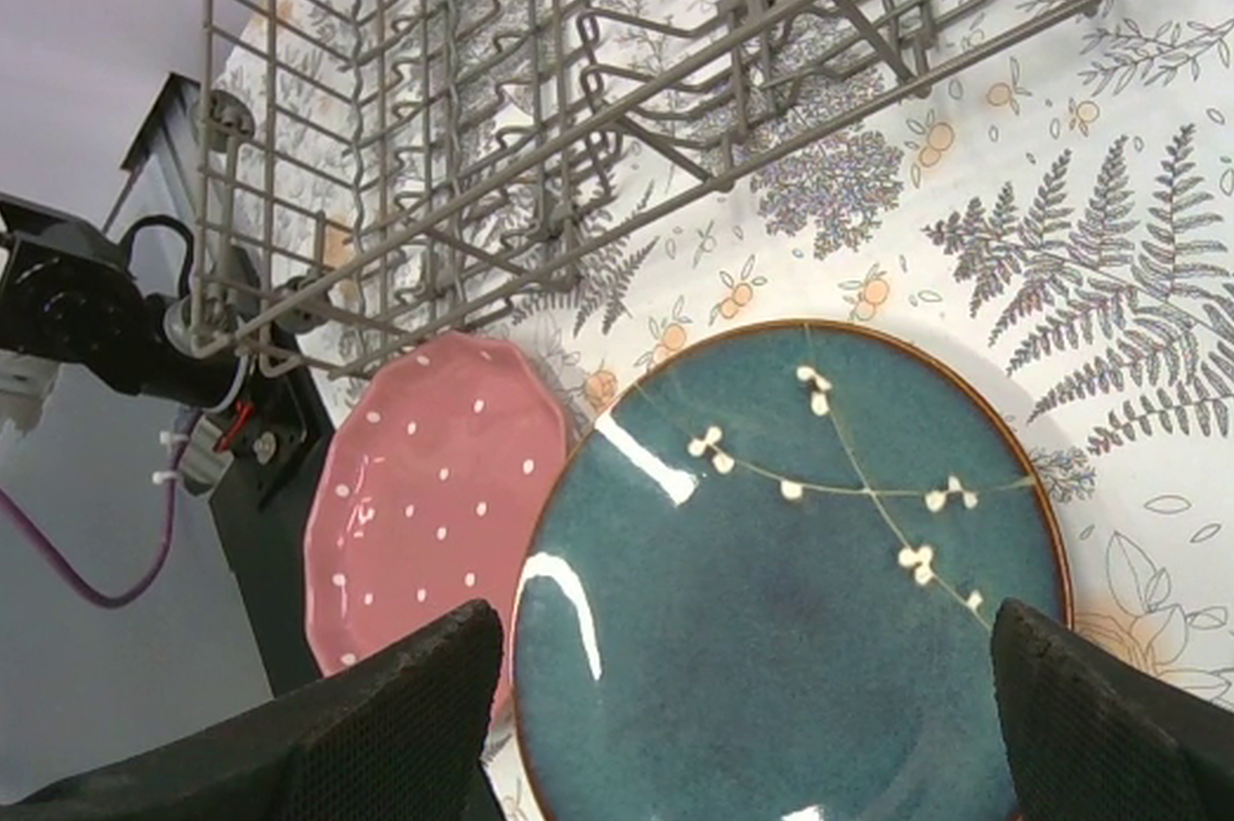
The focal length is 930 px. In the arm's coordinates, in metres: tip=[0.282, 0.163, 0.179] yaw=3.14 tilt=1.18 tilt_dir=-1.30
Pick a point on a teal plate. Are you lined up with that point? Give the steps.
Teal plate: pixel (784, 539)
Going straight down, the gripper lands at: (1049, 664)
Error right in the image: about -0.088 m
Error up in the image: about 0.047 m
Image right, in the arm's axes = (cos(yaw), sin(yaw)) = (cos(3.14), sin(3.14)) = (-1.000, 0.002)
Image up, in the arm's axes = (-sin(yaw), cos(yaw)) = (-0.002, -1.000)
Move = error right * image right + error up * image up = -0.088 * (-1.000, 0.002) + 0.047 * (-0.002, -1.000) = (0.088, -0.047) m
Target = tip + move = (0.282, 0.163) + (0.088, -0.047) = (0.370, 0.116) m
Distance to move = sqrt(0.088^2 + (-0.047)^2) = 0.100 m
Lined up (within 0.02 m)? 0.100 >= 0.02, so no
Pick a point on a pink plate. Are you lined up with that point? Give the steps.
Pink plate: pixel (444, 465)
Going straight down, the gripper lands at: (1049, 664)
Error right in the image: about -0.282 m
Error up in the image: about 0.103 m
Image right, in the arm's axes = (cos(yaw), sin(yaw)) = (cos(3.14), sin(3.14)) = (-1.000, 0.002)
Image up, in the arm's axes = (-sin(yaw), cos(yaw)) = (-0.002, -1.000)
Move = error right * image right + error up * image up = -0.282 * (-1.000, 0.002) + 0.103 * (-0.002, -1.000) = (0.282, -0.104) m
Target = tip + move = (0.282, 0.163) + (0.282, -0.104) = (0.564, 0.059) m
Distance to move = sqrt(0.282^2 + (-0.104)^2) = 0.301 m
Lined up (within 0.02 m)? 0.301 >= 0.02, so no
